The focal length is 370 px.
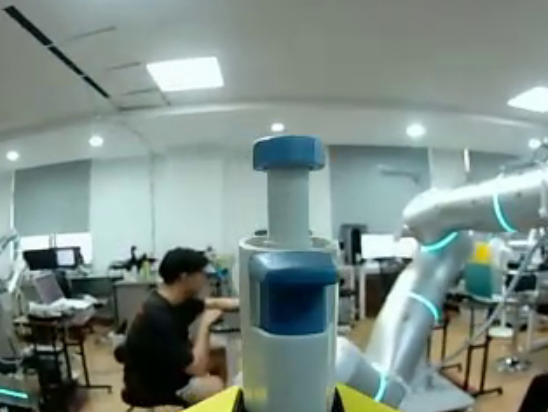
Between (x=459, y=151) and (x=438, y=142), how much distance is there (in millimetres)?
720

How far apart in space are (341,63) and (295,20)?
0.826 m

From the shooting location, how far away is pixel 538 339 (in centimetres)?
296.5

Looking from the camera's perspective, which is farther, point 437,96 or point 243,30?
point 437,96

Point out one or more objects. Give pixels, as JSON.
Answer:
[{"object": "pipette", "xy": [285, 372]}]

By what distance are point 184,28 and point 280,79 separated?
1.241m

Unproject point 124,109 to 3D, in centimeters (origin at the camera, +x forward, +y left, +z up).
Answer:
(371.8, 161.1, 108.5)

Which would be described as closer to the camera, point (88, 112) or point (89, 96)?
point (89, 96)

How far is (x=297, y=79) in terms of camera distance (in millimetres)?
3362

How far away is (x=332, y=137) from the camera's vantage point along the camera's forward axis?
5145 millimetres

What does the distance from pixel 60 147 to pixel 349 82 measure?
12.509ft

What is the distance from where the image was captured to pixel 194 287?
5.950 ft

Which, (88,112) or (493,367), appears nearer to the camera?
(493,367)

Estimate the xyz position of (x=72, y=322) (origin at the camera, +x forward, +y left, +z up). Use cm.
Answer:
(197.9, 126.3, -68.5)

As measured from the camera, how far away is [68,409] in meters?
2.074

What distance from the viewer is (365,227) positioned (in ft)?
18.005

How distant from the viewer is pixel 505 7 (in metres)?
1.856

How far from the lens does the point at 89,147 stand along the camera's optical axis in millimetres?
4708
